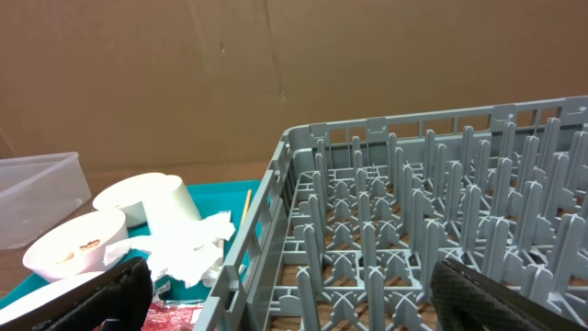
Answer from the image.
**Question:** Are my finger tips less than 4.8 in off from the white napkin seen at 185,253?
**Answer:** no

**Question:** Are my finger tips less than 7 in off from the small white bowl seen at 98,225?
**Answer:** no

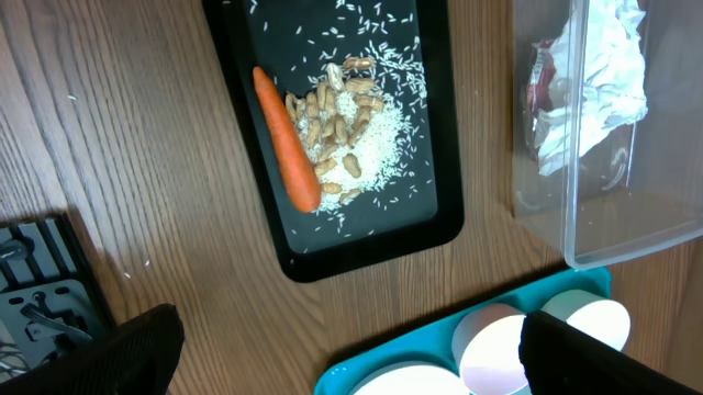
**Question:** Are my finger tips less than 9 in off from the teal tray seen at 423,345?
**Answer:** no

